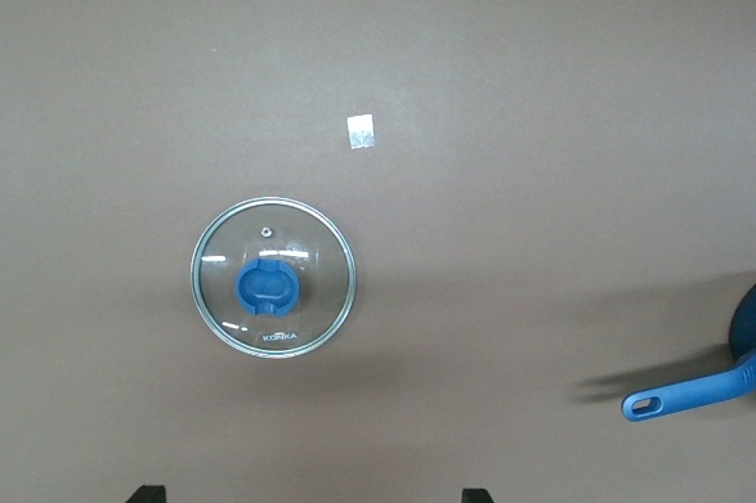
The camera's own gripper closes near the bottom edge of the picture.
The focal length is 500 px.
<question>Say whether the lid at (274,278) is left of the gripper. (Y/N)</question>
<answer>Y.</answer>
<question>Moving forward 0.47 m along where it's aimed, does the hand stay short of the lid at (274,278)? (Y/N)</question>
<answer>N.</answer>
